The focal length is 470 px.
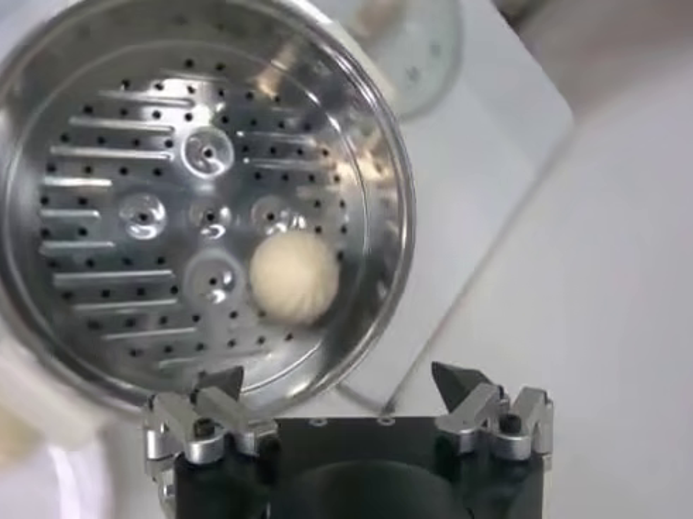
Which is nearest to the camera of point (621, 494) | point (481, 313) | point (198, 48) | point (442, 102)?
point (621, 494)

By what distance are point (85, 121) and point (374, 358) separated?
40.8 cm

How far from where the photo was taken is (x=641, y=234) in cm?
48.7

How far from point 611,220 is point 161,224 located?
0.479 metres

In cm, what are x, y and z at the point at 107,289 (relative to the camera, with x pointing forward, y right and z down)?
(33.5, -17.8, 2.3)

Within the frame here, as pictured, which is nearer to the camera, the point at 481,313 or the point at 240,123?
the point at 240,123

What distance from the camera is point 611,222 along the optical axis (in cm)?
53.6

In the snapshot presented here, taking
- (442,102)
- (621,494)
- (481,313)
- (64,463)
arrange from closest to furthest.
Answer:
(621,494), (64,463), (481,313), (442,102)

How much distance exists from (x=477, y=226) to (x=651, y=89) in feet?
1.018

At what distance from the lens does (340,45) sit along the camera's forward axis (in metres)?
0.350

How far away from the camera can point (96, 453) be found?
42.8 centimetres

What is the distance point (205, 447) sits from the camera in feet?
0.449

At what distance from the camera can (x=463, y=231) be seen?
2.162 feet

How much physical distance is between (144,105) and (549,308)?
43.9 centimetres

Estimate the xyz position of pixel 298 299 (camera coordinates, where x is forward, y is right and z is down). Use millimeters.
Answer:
(352, -37, 31)

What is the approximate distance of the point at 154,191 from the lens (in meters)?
0.352

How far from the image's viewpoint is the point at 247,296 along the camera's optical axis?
14.84 inches

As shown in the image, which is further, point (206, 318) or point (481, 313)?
point (481, 313)

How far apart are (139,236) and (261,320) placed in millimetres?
117

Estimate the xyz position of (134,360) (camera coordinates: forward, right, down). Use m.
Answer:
(0.341, -0.160, 0.076)

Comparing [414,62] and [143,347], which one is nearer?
[143,347]

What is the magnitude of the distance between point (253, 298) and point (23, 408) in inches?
6.82

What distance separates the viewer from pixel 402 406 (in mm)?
581
